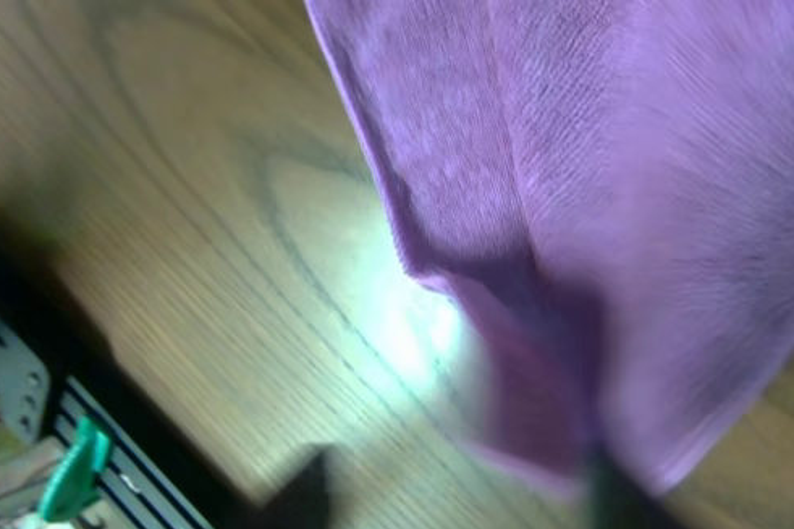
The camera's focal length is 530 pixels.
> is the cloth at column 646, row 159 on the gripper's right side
yes
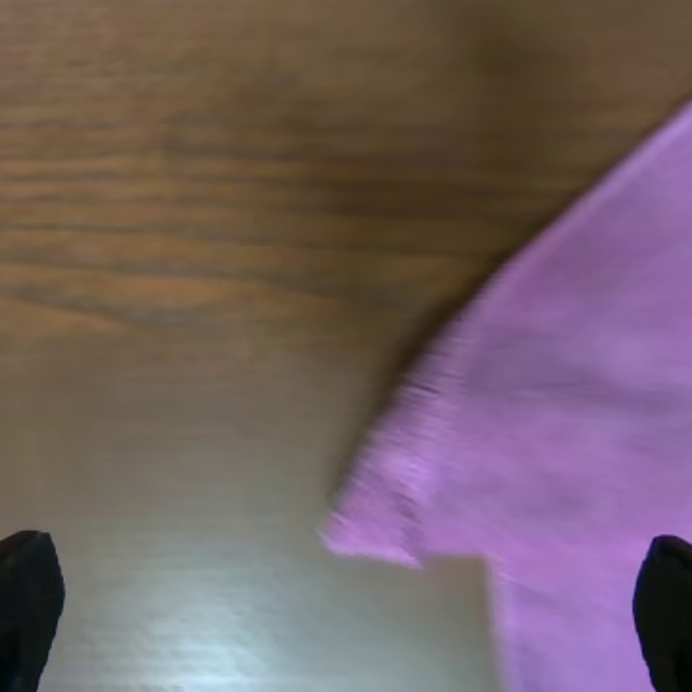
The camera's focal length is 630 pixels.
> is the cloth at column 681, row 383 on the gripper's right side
yes
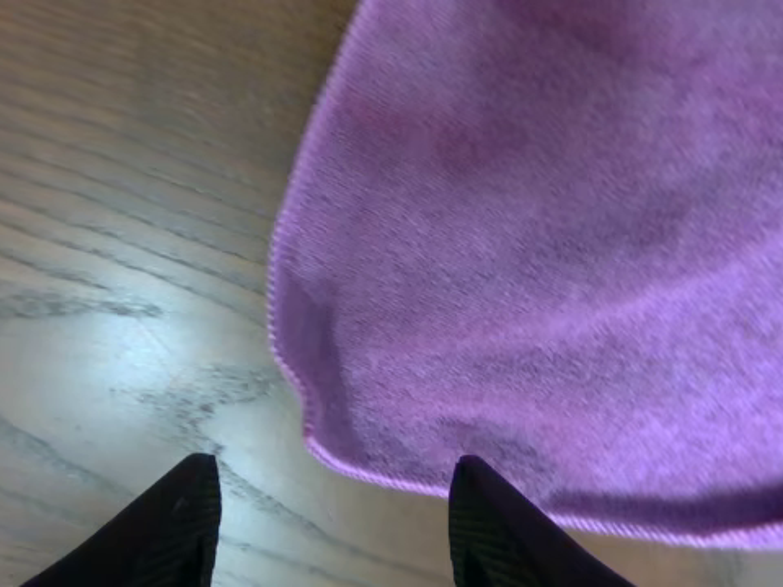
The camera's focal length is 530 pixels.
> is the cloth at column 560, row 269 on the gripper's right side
yes
